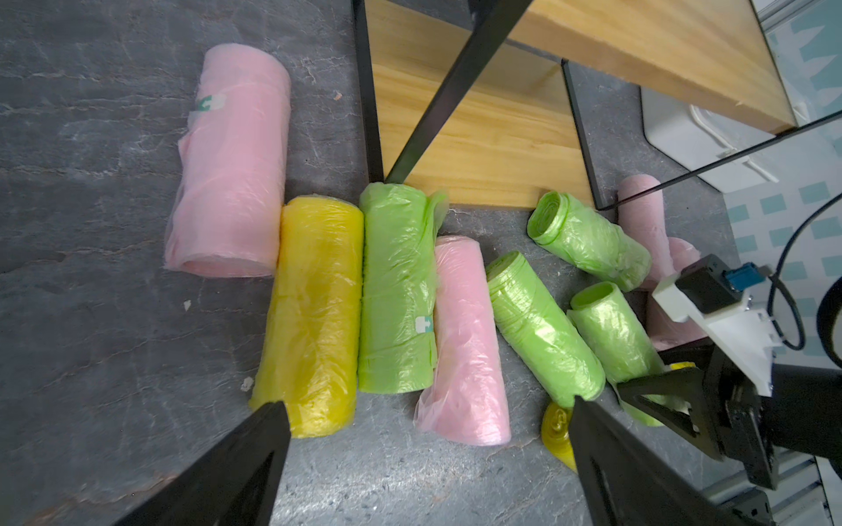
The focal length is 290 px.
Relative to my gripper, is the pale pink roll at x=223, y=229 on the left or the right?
Left
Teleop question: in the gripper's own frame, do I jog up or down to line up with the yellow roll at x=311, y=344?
Down
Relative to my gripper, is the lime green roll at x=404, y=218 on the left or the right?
Left
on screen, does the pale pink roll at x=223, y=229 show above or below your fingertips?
Above
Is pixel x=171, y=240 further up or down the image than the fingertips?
Up
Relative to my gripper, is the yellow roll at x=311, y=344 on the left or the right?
Left
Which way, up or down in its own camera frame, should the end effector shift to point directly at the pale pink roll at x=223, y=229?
Up
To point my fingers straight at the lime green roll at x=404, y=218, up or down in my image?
Up
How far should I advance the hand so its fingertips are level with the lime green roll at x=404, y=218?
5.2 in
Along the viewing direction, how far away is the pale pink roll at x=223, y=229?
6.3 in
